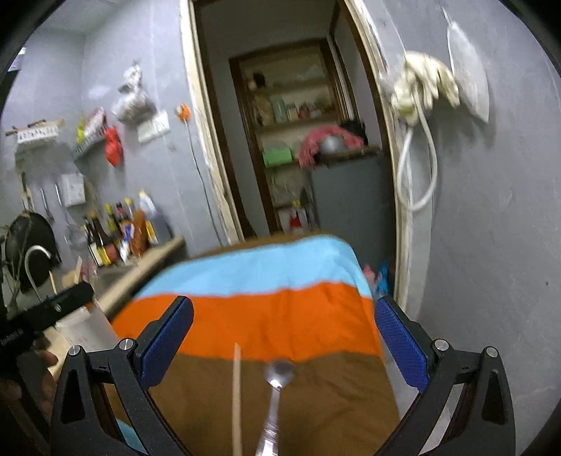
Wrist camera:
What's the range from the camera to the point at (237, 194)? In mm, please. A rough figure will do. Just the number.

929

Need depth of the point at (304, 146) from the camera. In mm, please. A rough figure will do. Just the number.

1712

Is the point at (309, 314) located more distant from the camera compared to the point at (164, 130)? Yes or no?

No

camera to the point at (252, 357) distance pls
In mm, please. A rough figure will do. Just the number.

259

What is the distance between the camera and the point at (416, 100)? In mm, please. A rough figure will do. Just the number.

452

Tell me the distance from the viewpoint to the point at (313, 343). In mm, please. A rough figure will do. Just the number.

268

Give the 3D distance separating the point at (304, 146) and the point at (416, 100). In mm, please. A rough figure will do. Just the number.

1326

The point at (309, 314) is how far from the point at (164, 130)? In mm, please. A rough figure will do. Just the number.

851

